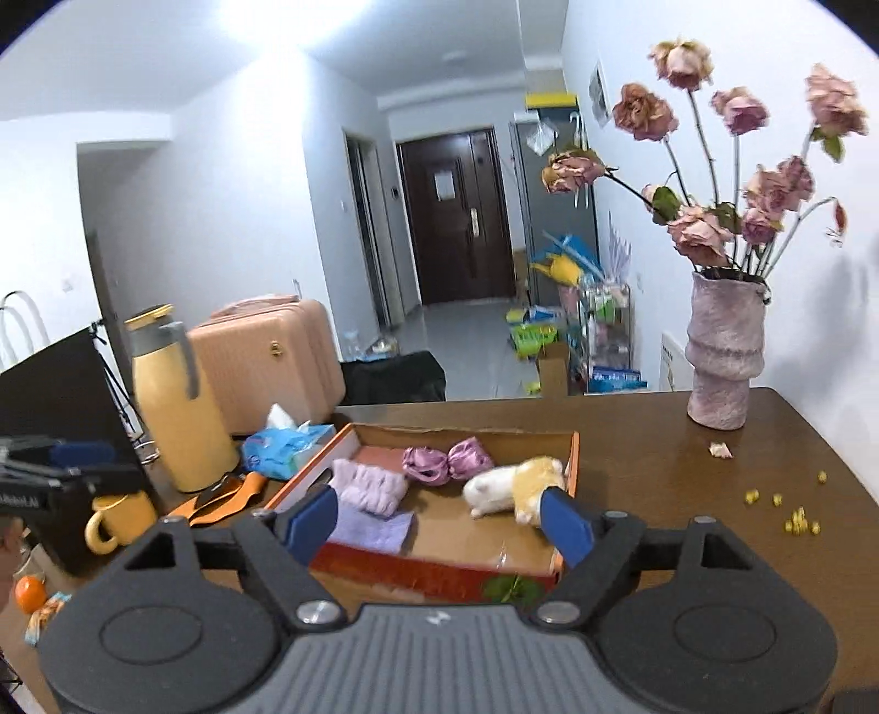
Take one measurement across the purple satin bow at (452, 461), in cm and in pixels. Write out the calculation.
Actual span ~ 11.1 cm
Opposite edges: (403, 470), (488, 456)
Apparent span = sqrt((488 - 403)**2 + (470 - 456)**2) = 86 px
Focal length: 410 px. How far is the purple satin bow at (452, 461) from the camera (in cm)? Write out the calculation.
Distance = focal length * actual span / apparent span = 410 * 11.1 / 86 = 52.9 cm
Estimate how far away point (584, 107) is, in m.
2.183
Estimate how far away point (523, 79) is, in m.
3.371
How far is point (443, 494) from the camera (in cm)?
52.8
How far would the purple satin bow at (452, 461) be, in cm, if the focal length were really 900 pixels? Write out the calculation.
Distance = focal length * actual span / apparent span = 900 * 11.1 / 86 = 116.2 cm
